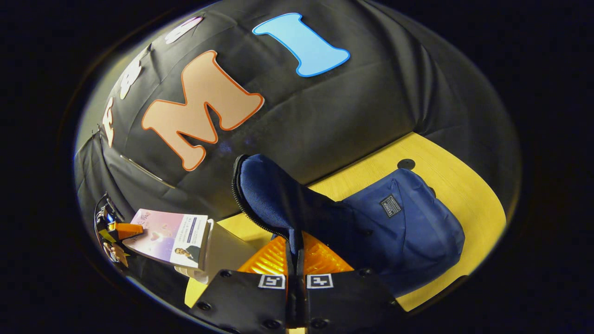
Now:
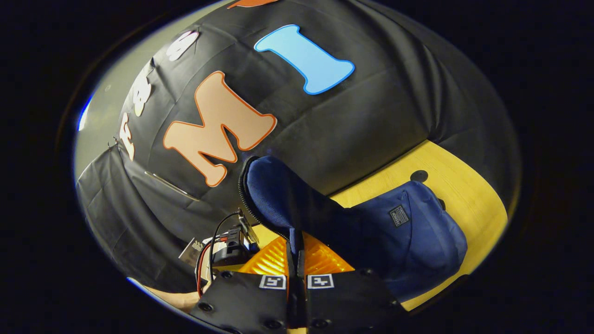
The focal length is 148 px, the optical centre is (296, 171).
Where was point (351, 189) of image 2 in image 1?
[336, 176]
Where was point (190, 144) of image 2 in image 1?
[169, 123]
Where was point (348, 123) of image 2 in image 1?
[337, 107]
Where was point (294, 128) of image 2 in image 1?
[281, 109]
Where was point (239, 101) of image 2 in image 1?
[227, 79]
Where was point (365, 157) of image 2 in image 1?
[351, 143]
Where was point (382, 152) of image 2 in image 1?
[368, 140]
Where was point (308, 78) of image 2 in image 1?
[302, 61]
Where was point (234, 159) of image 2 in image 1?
[214, 140]
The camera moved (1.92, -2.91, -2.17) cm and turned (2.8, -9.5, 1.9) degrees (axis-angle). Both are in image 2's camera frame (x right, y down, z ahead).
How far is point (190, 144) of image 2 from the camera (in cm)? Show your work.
Same point in image 1: (169, 123)
Lens distortion: too large to triangulate
Depth ≈ 37.6 cm
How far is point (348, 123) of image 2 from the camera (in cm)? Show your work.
Same point in image 1: (337, 107)
Lens distortion: too large to triangulate
Depth ≈ 32.9 cm
